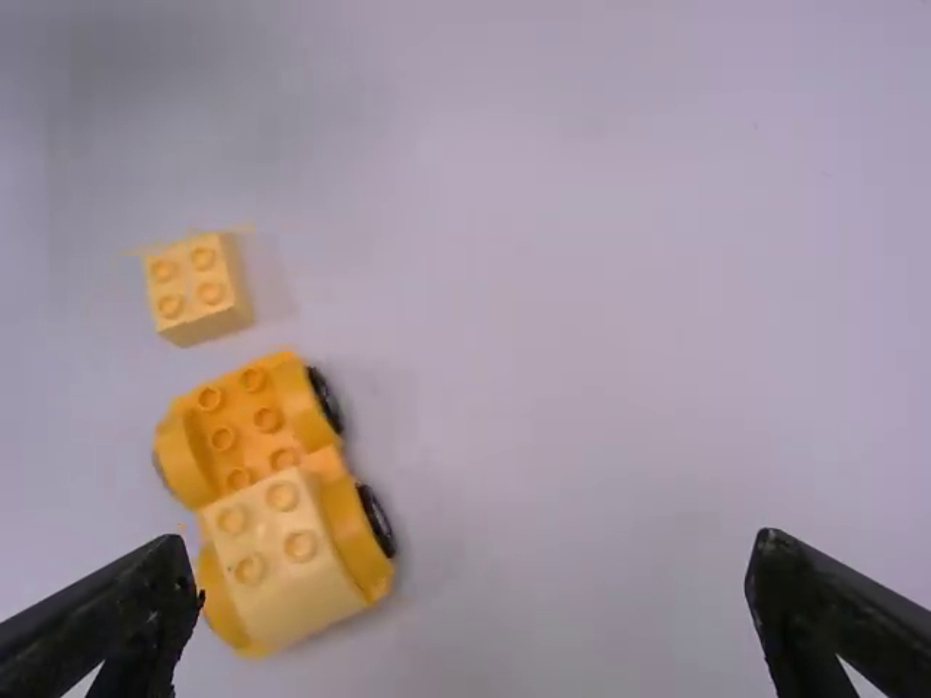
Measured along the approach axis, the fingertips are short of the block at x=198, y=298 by 5.4 inches.
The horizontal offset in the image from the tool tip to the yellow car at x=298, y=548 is 2.0 inches left.
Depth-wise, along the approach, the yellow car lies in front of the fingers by 2.2 inches.
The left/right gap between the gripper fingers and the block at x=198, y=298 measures 4.1 inches left.
